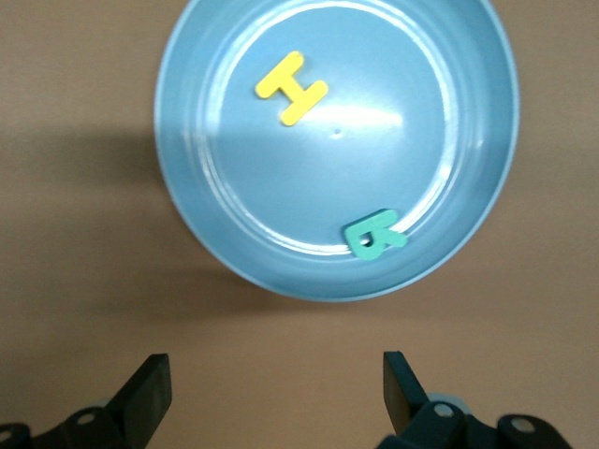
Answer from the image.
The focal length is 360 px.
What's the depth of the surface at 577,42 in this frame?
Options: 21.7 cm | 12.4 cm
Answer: 21.7 cm
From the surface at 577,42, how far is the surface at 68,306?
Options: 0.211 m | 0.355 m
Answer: 0.355 m
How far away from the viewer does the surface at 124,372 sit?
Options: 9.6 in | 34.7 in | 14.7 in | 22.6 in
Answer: 9.6 in
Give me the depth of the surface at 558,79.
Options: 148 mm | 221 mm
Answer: 221 mm
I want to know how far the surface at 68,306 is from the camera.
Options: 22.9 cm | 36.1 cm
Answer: 22.9 cm
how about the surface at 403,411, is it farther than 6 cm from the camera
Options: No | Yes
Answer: Yes
